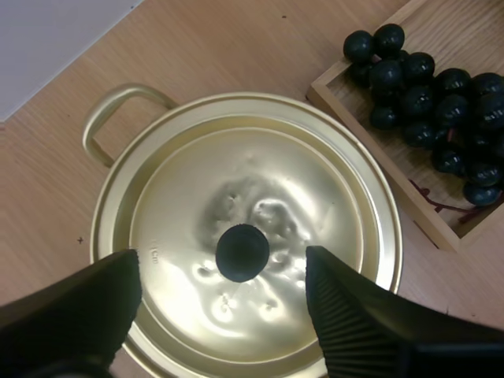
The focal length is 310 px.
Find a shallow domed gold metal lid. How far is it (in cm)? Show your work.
Pixel: (263, 161)
Endpoints: (92, 231), (400, 231)
Size in the image = 400 − 92 = 308 px
True size ≈ 17.1 cm
Distance from the camera = focal length × true size / size in the image = 310 × 17.1 / 308 = 17.2 cm
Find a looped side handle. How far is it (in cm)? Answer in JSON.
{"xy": [114, 98], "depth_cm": 15.6}
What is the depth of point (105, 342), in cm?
9.4
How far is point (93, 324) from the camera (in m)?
0.09
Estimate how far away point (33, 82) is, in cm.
25.1
